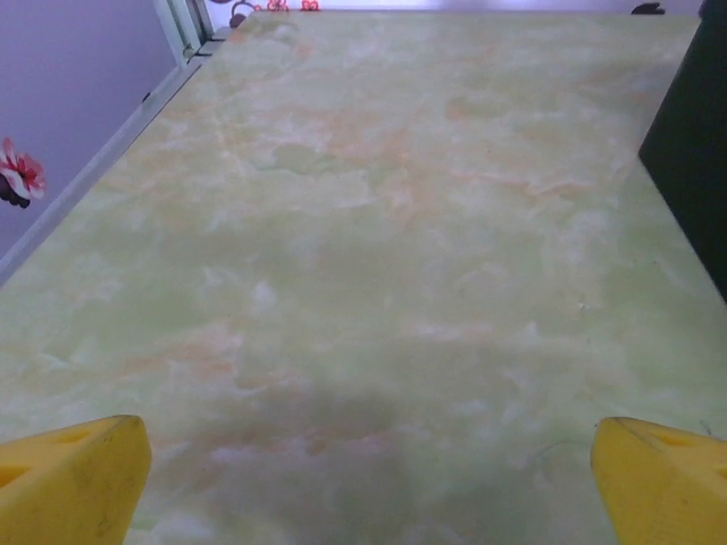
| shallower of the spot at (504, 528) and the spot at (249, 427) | spot at (504, 528) |
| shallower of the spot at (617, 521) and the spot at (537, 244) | spot at (617, 521) |
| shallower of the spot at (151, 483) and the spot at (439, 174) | spot at (151, 483) |
